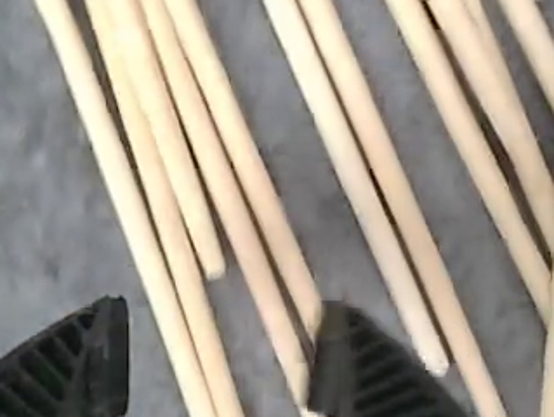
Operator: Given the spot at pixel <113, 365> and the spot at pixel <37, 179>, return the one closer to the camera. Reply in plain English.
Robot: Of the two, the spot at pixel <113, 365> and the spot at pixel <37, 179>, the one nearest the camera is the spot at pixel <113, 365>.
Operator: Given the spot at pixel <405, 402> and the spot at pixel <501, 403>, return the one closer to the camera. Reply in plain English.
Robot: Of the two, the spot at pixel <405, 402> and the spot at pixel <501, 403>, the one nearest the camera is the spot at pixel <405, 402>.
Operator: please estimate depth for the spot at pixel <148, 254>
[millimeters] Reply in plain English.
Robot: In camera coordinates, the spot at pixel <148, 254> has a depth of 163 mm.
